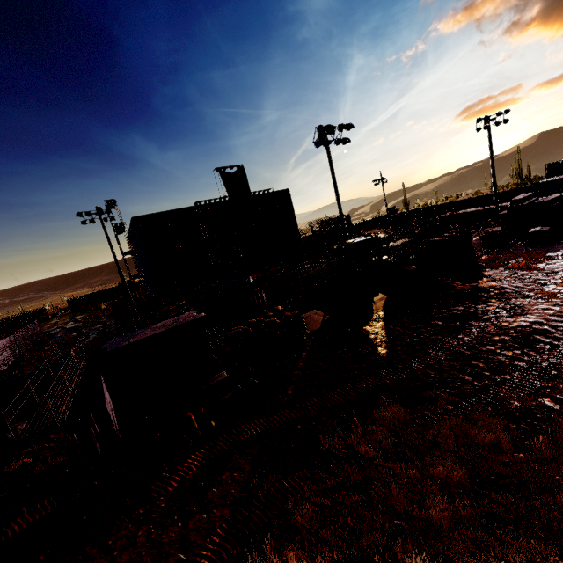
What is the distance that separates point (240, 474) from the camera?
24.3 ft

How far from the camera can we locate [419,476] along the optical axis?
595 cm

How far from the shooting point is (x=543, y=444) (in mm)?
5926

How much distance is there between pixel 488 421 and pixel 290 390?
6.06 meters

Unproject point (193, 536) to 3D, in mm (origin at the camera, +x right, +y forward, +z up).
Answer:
(-1903, 6121, -5538)

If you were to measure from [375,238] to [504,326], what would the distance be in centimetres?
669

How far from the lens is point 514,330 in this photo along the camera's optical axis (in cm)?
1054

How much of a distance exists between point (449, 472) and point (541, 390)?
4082 millimetres

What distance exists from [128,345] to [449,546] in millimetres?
11152

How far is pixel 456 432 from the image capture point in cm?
688

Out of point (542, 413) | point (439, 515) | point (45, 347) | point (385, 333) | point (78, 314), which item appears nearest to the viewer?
point (439, 515)

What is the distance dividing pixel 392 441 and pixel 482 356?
16.5ft

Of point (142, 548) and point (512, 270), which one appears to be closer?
point (142, 548)

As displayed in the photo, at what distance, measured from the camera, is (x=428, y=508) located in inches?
214

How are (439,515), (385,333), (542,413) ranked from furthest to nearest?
1. (385,333)
2. (542,413)
3. (439,515)

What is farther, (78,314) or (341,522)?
(78,314)

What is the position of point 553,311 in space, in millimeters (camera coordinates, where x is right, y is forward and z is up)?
(10828, 11195, -1207)

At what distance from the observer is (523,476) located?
560 cm

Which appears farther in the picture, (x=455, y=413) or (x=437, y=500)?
(x=455, y=413)

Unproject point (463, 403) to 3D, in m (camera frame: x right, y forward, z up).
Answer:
(5.06, 7.85, -3.40)

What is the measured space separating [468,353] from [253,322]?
32.2 ft

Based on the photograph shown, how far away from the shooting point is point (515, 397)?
7.61 meters

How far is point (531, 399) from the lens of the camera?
24.2 ft
